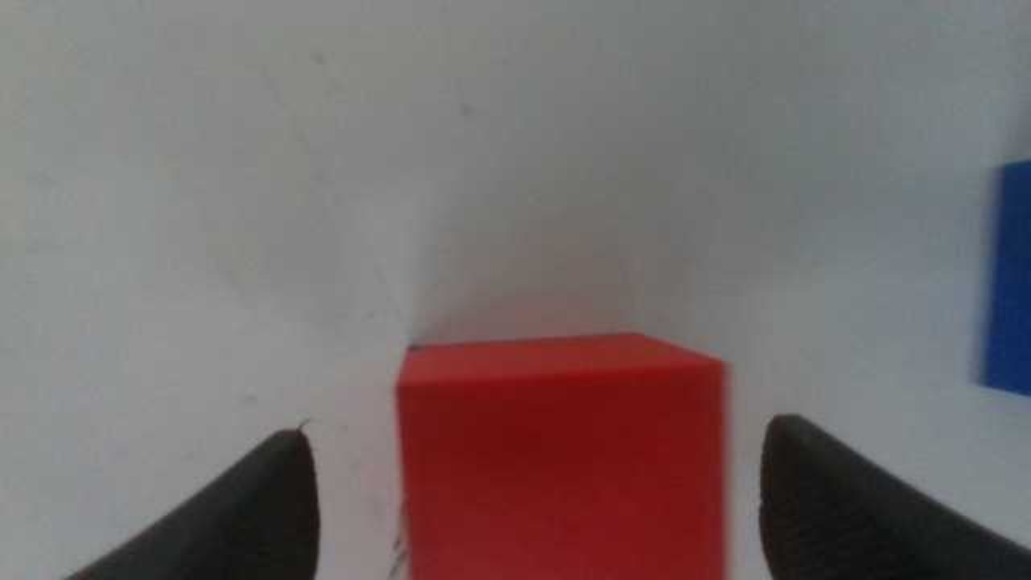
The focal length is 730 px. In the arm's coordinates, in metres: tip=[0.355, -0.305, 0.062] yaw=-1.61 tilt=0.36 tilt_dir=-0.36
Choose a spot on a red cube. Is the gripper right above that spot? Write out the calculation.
Red cube: at (564, 427)
Where the gripper would land: (546, 469)
Offset right in the image ≈ 0.004 m
Offset up in the image ≈ 0.007 m
Image right, in the arm's axes = (cos(yaw), sin(yaw)) = (cos(-1.61), sin(-1.61)) = (-0.039, -0.999)
Image up, in the arm's axes = (-sin(yaw), cos(yaw)) = (0.999, -0.039)
Move = offset right × image right + offset up × image up = 0.004 × (-0.039, -0.999) + 0.007 × (0.999, -0.039) = (0.007, -0.004) m
Goal = tip + move = (0.355, -0.305) + (0.007, -0.004) = (0.362, -0.309) m
Distance to move = √(0.007² + (-0.004)²) = 0.008 m
Lined up (within 0.02 m)? 0.008 < 0.02, so yes
